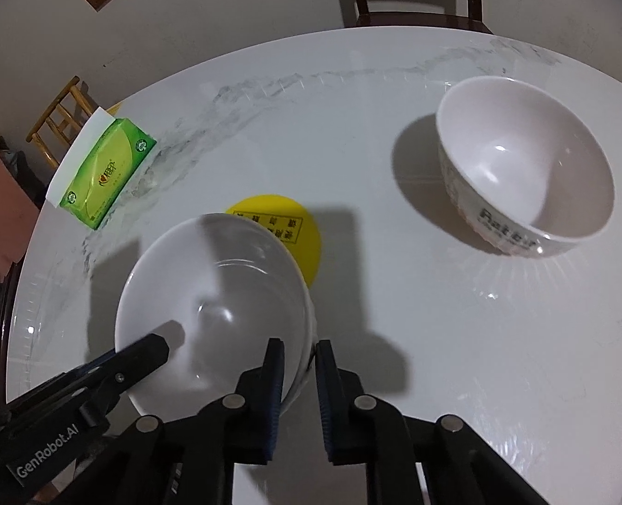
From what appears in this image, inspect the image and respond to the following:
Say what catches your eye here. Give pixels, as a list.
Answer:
- light wooden chair (61, 119)

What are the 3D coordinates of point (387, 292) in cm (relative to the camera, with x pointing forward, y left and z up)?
(16.1, -4.5, -2.3)

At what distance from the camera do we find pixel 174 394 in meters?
0.138

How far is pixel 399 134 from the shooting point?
20.0cm

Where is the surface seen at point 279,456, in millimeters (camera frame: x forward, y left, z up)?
(140, 18, -125)

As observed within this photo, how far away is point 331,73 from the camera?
0.822 feet

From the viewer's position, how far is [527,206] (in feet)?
0.500

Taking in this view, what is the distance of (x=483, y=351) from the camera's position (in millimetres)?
133

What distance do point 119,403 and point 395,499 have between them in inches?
9.90

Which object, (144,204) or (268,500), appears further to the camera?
(144,204)

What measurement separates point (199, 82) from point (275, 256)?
1.114ft

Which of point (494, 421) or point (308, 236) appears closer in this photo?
point (494, 421)

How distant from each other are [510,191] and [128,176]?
0.383 metres

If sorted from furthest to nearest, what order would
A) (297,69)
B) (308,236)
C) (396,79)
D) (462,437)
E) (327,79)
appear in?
(297,69) → (327,79) → (396,79) → (308,236) → (462,437)

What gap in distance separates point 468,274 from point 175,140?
316mm

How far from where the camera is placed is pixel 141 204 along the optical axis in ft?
0.855

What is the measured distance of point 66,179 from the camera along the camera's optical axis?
0.235 metres

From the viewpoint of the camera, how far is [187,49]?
0.764m
